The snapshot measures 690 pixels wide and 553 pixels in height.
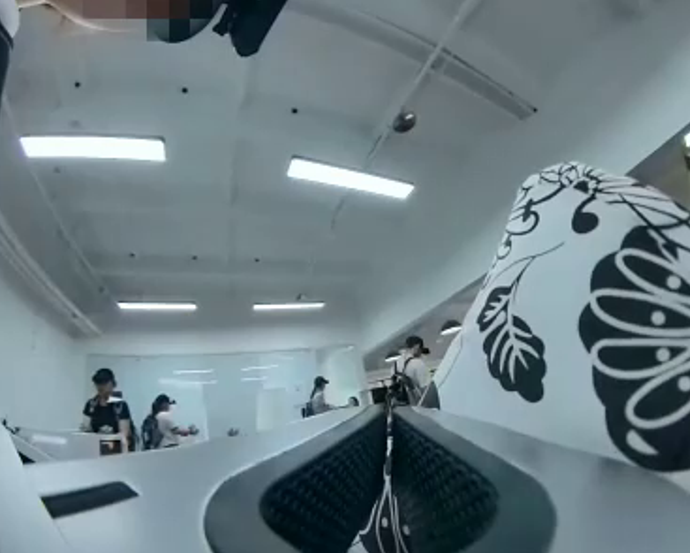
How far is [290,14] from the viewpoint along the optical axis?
158.9 cm

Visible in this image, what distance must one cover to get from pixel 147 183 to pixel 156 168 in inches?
11.85

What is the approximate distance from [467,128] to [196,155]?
3000 mm

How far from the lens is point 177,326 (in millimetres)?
5130

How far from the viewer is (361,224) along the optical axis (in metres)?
4.33

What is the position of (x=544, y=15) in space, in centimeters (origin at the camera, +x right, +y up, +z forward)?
(161.4, 224.6, 148.9)

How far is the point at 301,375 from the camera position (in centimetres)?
544.6

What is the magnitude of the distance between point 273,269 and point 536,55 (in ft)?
16.14

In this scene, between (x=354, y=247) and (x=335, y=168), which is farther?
(x=354, y=247)

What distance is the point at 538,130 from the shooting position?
234.8cm

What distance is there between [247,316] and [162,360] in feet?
5.84

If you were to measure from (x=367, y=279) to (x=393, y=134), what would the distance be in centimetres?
339.7

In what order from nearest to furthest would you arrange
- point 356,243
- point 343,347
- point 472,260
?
point 472,260 → point 356,243 → point 343,347

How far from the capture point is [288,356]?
217.76 inches

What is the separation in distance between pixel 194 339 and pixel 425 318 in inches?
166.21

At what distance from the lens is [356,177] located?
7.582 ft

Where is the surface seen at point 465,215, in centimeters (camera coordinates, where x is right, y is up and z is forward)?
(155.0, 79.4, 340.2)

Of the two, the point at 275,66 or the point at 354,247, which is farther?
the point at 354,247

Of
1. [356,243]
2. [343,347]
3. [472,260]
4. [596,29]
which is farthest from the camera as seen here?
[343,347]

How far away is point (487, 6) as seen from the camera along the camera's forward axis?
1.51m

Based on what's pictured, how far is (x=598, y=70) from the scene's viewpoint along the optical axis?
64.12 inches

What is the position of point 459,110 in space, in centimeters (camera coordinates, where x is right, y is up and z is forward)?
(116.6, 176.5, 254.2)

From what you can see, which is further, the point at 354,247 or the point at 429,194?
the point at 354,247
